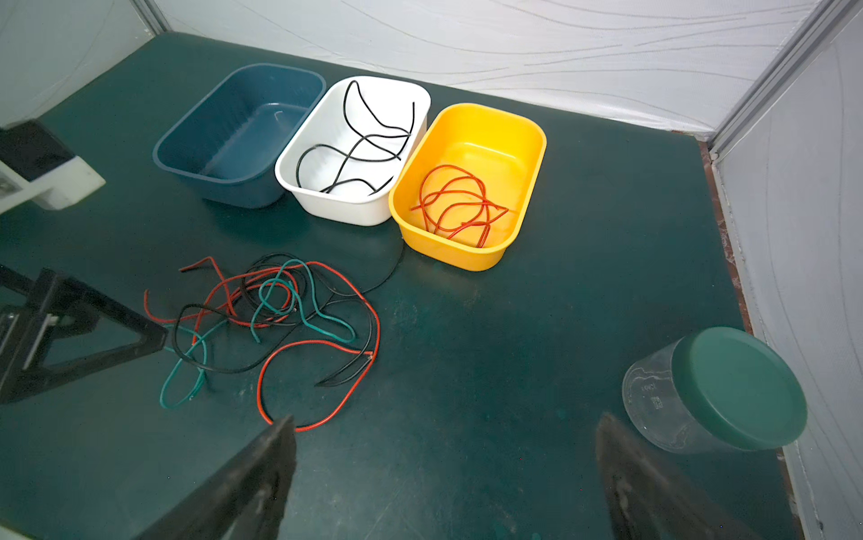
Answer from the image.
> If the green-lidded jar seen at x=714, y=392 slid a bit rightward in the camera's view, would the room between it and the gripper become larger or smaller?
Larger
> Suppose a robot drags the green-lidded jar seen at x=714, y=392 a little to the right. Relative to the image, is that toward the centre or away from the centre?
Away from the centre
